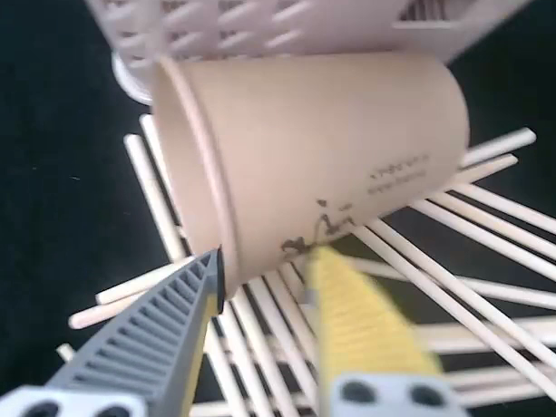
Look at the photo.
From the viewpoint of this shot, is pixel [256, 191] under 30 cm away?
yes
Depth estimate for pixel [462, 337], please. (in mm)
188 mm
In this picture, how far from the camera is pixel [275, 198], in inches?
4.5 in
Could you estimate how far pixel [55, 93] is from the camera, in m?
0.193 m
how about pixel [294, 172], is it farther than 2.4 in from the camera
yes
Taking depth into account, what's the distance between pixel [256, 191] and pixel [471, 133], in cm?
14.9 cm
